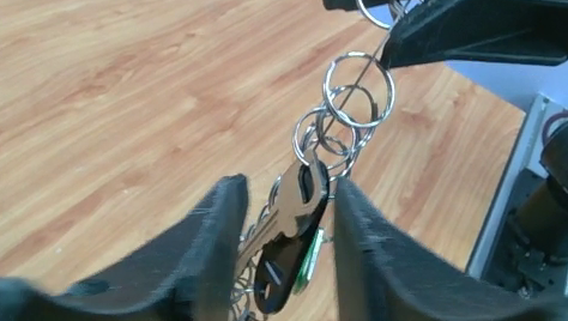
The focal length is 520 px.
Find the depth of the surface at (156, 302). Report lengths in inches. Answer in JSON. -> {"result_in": 2.6}
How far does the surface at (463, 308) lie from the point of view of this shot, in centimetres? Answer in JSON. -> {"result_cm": 6.6}
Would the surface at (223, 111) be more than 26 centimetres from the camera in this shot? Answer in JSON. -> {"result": true}
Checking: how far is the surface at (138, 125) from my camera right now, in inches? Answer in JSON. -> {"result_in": 18.0}
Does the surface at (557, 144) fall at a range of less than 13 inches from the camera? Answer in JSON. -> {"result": false}
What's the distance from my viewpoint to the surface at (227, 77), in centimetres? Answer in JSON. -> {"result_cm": 54.5}
